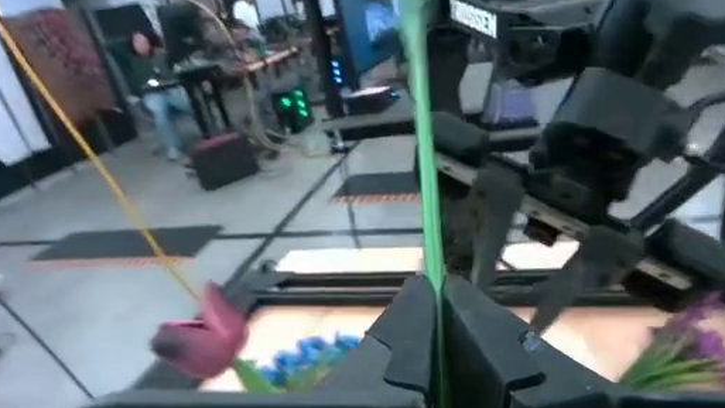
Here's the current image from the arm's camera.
- What's the depth of the flower seen at [201, 339] in this frame?
1: 0.46 m
2: 0.25 m
3: 0.14 m
- 2
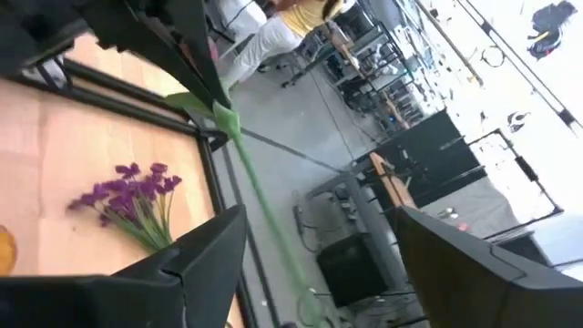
- What's the depth of the spot at [320, 125] in this frame?
1: 2.71 m
2: 4.73 m
3: 1.56 m
4: 0.89 m
- 2
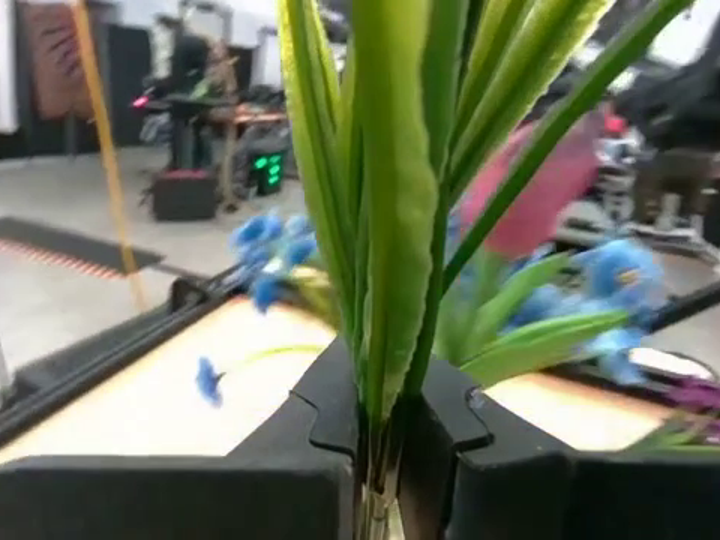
- What's the depth of the green stems seen at [395, 225] in this frame?
1: 0.07 m
2: 0.15 m
- 1
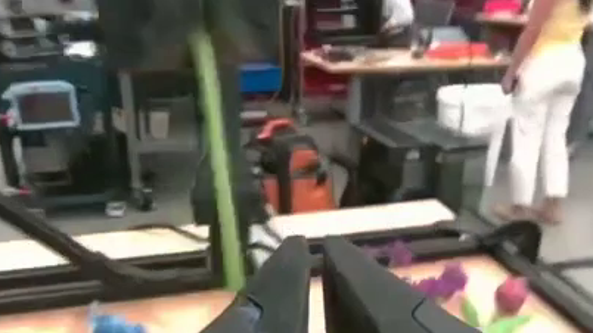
- What's the depth of the spot at [285, 170] in this frame?
1: 2.03 m
2: 9.53 m
3: 4.40 m
- 1
